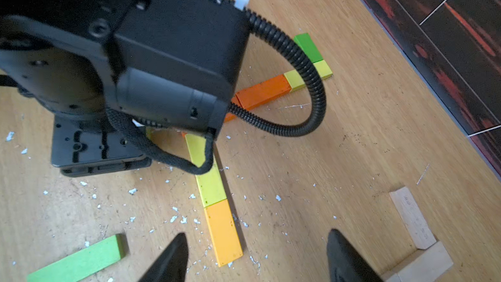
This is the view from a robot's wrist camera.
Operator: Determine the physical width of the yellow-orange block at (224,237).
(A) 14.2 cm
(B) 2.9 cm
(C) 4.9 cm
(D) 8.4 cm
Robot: (B) 2.9 cm
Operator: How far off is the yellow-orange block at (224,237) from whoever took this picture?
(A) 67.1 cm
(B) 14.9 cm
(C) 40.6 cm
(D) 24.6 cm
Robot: (D) 24.6 cm
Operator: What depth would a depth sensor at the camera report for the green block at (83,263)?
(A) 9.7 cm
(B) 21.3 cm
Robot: (B) 21.3 cm
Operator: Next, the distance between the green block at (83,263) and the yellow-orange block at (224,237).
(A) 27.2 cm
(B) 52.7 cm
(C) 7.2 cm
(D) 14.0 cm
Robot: (D) 14.0 cm
